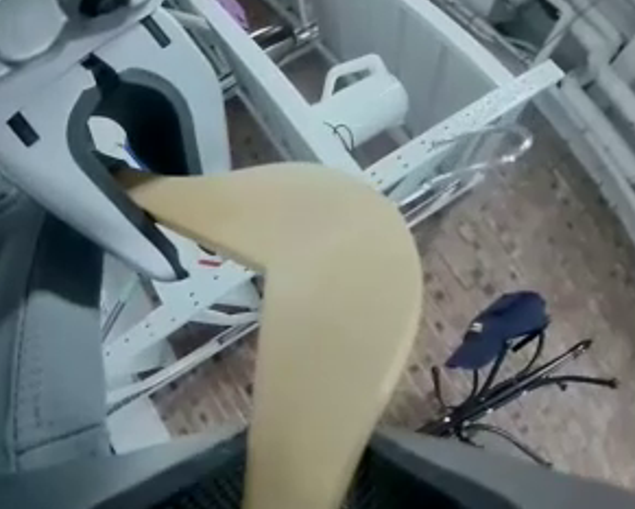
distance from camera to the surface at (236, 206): 11.9 centimeters
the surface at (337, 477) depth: 7.5 centimeters
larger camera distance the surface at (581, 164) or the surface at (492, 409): The surface at (581, 164)
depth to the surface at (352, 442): 7.9 centimeters
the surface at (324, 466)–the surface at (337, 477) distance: 0.4 centimeters
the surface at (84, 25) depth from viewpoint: 8.1 centimeters
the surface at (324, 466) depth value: 7.7 centimeters
